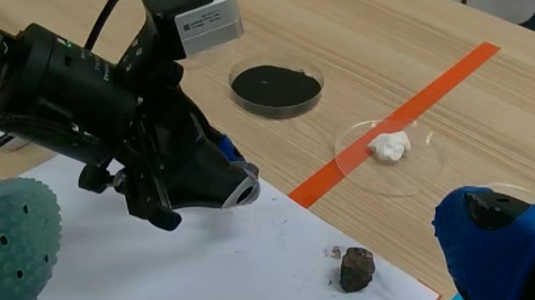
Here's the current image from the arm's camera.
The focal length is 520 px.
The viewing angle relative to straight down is 48°.
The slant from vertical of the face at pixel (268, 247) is 89°.
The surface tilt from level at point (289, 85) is 1°.
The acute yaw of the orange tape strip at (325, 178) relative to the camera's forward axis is 44°.
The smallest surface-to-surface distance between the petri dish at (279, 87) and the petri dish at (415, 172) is 0.037 metres.
